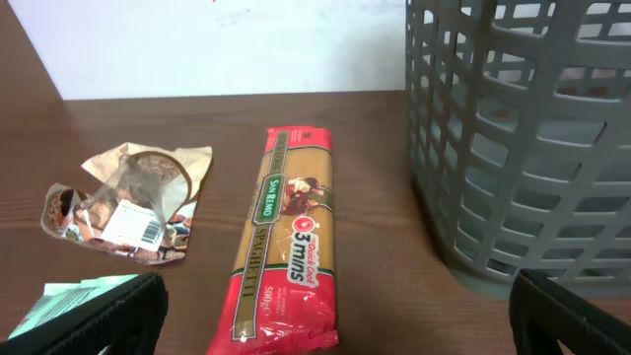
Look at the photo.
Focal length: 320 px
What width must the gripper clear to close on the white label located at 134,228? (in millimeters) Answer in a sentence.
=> I'd put it at 50 millimeters.
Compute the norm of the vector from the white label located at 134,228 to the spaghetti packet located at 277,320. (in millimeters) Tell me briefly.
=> approx 179 millimeters
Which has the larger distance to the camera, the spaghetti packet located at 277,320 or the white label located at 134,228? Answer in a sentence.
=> The more distant is the white label.
